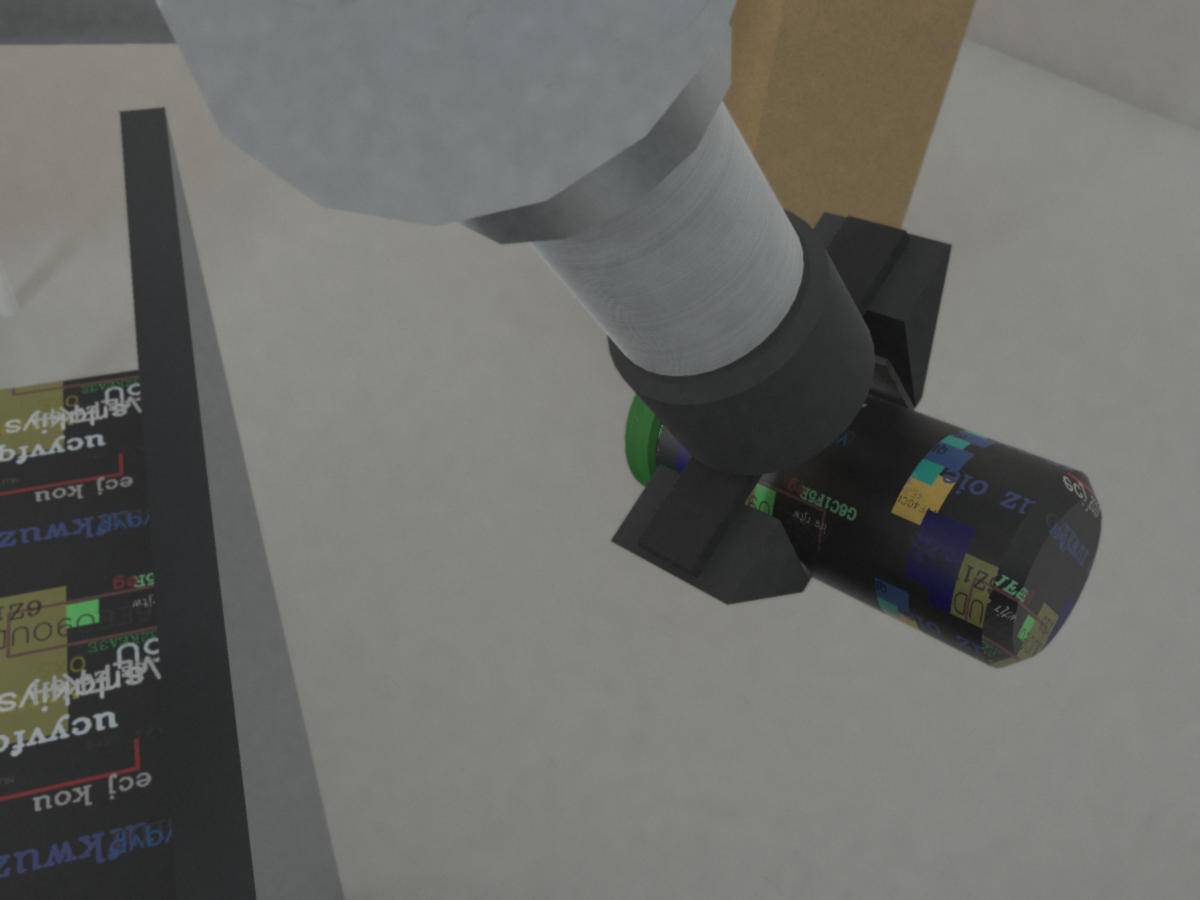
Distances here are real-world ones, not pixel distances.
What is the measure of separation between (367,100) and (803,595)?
4.699 feet

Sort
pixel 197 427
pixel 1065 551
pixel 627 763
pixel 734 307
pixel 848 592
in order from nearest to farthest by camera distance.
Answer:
pixel 734 307
pixel 1065 551
pixel 848 592
pixel 197 427
pixel 627 763

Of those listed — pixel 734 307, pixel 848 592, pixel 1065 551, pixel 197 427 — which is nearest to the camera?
pixel 734 307

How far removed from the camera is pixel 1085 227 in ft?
7.03

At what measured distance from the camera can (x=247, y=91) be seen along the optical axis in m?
0.17

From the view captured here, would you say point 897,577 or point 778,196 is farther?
point 778,196

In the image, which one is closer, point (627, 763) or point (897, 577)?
point (897, 577)

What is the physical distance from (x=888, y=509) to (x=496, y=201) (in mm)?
187

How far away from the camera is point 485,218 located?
9.22 inches

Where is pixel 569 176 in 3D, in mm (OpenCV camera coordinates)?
(-5, -47, 204)

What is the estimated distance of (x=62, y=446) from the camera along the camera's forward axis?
1.988 feet

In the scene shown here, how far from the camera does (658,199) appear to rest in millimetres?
241

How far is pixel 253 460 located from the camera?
1.64 meters

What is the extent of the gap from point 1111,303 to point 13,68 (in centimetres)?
203.4

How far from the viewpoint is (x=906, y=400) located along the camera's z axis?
383 millimetres

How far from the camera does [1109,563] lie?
1.63 metres

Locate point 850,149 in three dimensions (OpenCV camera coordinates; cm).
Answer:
(33.9, -40.7, 160.4)

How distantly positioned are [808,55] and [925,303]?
122.1cm

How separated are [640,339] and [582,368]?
1.53m

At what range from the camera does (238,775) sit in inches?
13.28

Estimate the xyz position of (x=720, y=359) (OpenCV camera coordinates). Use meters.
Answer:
(0.029, -0.022, 0.284)

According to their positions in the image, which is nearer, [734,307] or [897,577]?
[734,307]

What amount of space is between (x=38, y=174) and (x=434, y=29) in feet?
6.92
